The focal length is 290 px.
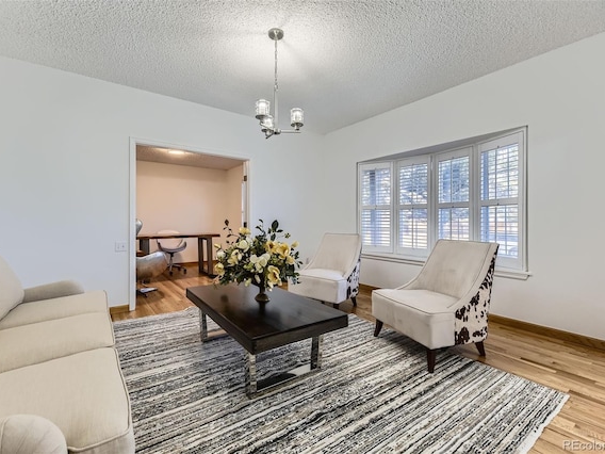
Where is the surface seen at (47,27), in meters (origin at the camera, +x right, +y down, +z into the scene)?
(-2.11, -1.65, 2.31)

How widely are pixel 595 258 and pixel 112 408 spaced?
141 inches

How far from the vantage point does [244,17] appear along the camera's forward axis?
2.23m

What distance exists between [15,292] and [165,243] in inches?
181

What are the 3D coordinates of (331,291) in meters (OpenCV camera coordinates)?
(0.32, 0.73, 3.28)

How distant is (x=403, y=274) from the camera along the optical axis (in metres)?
4.10

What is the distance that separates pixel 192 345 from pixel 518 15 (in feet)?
12.2

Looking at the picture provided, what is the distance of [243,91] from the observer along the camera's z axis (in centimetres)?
351

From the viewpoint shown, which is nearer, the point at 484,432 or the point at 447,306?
the point at 484,432

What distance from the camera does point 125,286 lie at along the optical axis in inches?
132

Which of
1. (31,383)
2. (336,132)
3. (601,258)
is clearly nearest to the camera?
(31,383)

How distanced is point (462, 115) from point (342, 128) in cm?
196

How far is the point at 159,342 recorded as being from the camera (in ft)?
8.07

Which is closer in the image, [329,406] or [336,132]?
[329,406]

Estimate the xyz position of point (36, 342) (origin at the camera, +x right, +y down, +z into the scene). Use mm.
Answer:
(-1356, 589, 1418)

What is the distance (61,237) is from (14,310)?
1.37m

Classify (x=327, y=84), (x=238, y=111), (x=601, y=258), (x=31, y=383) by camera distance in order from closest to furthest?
(x=31, y=383) → (x=601, y=258) → (x=327, y=84) → (x=238, y=111)

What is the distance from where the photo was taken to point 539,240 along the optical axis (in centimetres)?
290

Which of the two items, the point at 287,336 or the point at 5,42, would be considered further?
the point at 5,42

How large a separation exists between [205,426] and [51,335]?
0.96m

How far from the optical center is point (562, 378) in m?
2.06

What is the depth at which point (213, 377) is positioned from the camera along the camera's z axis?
6.37 feet

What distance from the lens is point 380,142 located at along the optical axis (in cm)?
435
